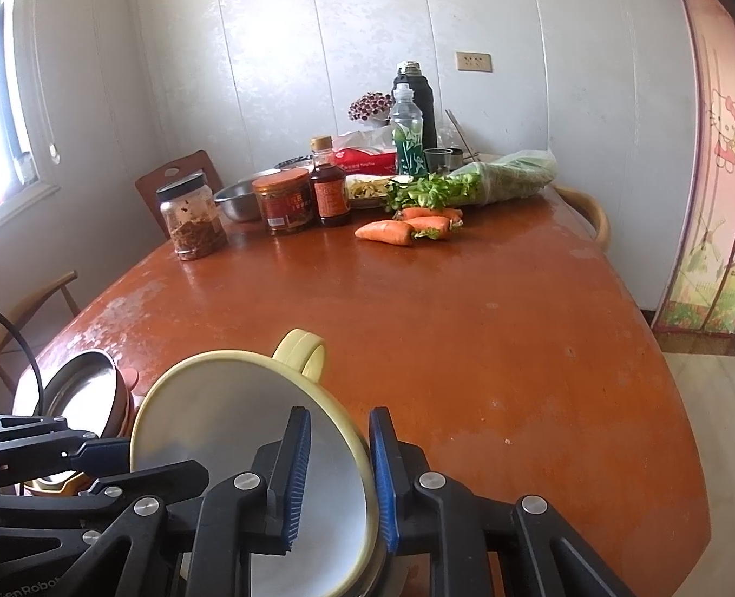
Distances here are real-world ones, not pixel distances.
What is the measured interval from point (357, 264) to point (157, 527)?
1.312 feet

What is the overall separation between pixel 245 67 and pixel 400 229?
1178mm

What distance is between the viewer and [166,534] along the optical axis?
0.05 meters

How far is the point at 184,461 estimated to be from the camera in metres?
0.12

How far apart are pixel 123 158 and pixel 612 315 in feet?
5.50

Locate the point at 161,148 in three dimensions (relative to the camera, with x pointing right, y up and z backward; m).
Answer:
(-0.995, 0.781, -1.309)

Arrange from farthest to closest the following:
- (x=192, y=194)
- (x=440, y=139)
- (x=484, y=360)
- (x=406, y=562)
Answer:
(x=440, y=139), (x=192, y=194), (x=484, y=360), (x=406, y=562)

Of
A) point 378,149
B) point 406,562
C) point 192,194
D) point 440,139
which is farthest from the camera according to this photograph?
point 440,139

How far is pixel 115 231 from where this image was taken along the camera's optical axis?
1.10 m

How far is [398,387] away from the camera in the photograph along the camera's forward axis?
10.20 inches

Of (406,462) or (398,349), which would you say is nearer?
(406,462)

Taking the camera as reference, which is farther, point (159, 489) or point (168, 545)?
point (159, 489)

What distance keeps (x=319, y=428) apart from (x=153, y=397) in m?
0.07

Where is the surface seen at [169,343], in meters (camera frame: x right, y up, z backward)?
(-0.231, -0.049, -0.339)

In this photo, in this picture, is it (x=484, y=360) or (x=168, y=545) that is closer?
(x=168, y=545)

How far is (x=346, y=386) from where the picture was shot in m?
0.27

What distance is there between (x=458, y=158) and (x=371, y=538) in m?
0.86

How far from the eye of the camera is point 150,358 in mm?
319

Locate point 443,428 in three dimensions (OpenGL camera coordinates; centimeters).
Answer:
(5.5, -9.1, -22.1)

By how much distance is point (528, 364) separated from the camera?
0.26 metres

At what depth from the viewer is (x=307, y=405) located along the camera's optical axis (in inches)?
4.80

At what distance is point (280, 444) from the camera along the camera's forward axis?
0.10 metres

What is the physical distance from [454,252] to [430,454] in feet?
0.98
